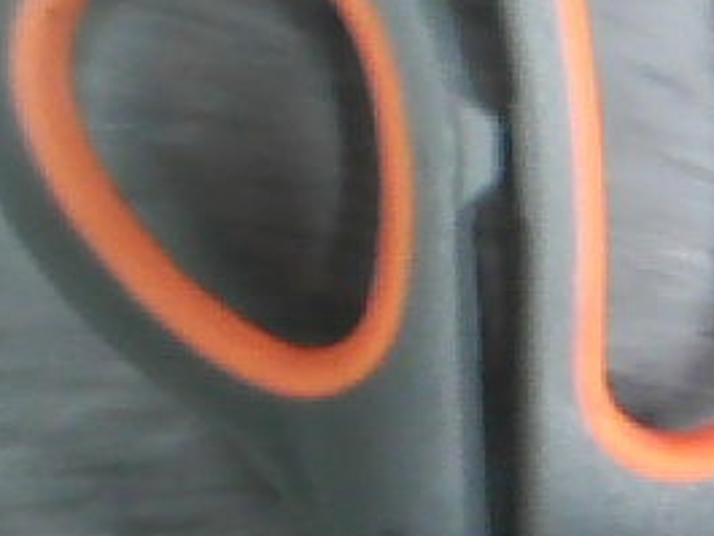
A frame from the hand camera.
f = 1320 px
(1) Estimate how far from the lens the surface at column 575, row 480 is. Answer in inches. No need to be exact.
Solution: 4 inches
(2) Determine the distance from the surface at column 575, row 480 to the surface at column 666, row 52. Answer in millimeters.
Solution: 50 millimeters
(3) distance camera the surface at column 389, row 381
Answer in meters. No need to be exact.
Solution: 0.11 meters
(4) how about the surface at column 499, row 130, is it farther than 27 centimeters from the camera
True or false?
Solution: false
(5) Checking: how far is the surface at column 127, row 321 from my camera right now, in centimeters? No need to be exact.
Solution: 12 centimeters
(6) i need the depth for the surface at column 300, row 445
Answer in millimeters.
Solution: 112 millimeters
